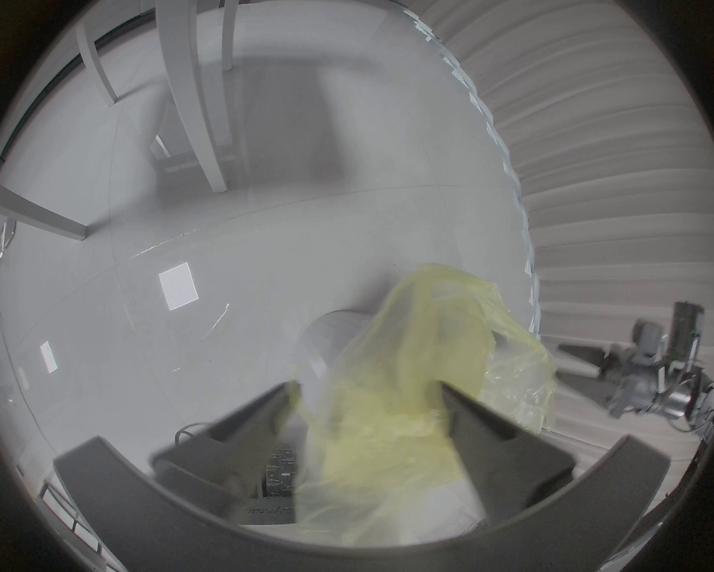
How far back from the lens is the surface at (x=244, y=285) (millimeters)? 309 mm
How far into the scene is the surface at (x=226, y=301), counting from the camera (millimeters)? 295 mm
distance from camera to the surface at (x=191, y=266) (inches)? 10.5 in
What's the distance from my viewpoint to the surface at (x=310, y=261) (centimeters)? 35.9 cm
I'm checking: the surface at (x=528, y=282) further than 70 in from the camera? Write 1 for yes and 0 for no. 0
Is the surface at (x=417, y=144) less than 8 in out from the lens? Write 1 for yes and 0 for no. 0
